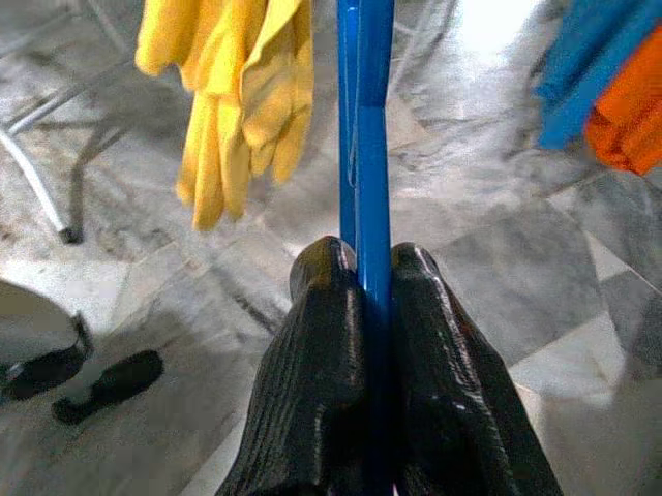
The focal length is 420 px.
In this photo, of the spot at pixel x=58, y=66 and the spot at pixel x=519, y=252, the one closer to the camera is the spot at pixel x=519, y=252.
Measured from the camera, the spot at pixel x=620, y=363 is 833 mm away.
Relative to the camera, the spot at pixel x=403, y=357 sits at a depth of 65 mm.
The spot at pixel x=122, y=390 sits 707 mm from the camera.
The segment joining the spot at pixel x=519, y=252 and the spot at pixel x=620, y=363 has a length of 286 mm.
